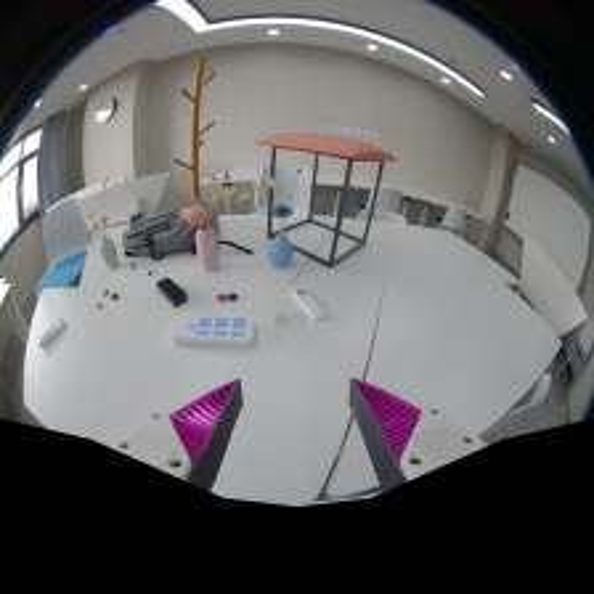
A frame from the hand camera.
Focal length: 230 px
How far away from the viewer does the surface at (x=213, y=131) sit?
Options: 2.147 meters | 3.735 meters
2.147 meters
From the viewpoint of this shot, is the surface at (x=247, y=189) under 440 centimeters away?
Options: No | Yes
Yes
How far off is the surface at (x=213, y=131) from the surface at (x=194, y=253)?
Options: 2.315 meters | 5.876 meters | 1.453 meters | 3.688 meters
2.315 meters
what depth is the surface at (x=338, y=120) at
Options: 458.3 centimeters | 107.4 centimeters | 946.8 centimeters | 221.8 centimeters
221.8 centimeters
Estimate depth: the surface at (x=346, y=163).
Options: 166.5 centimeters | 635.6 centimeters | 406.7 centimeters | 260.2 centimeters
260.2 centimeters
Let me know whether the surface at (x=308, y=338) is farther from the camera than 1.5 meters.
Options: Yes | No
No
